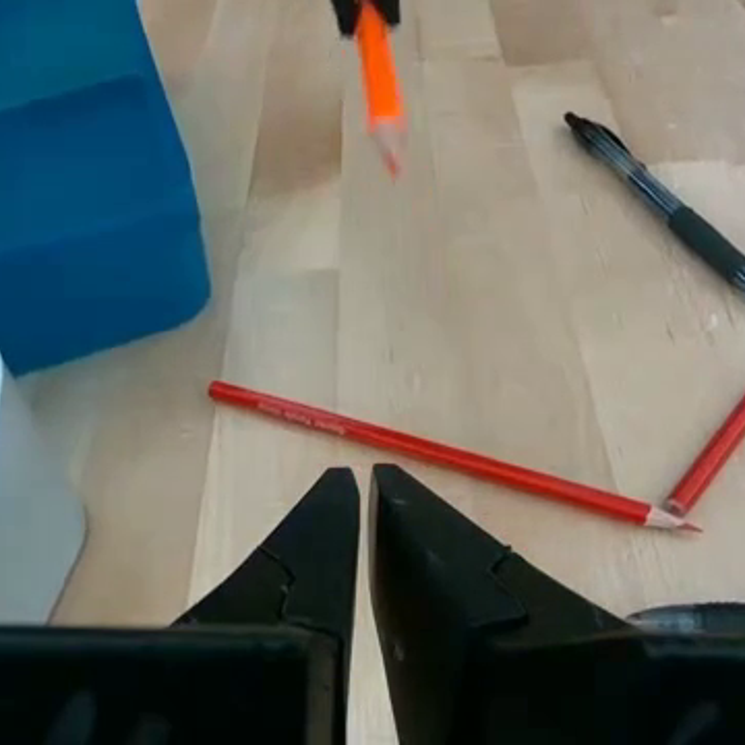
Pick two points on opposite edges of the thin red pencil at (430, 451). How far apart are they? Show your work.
Real size ≈ 17.3 cm
Opposite edges: (209, 387), (694, 529)
Apparent size = sqrt((694 - 209)^2 + (529 - 387)^2) = 505 px
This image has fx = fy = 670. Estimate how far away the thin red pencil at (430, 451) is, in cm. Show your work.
Depth = focal length * real size / apparent size = 670 * 17.3 / 505 = 23.0 cm
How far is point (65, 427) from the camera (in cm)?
26.8
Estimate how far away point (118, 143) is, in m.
0.38
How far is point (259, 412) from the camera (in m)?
0.26
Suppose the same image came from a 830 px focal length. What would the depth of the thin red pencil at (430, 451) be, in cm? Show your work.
Depth = focal length * real size / apparent size = 830 * 17.3 / 505 = 28.4 cm
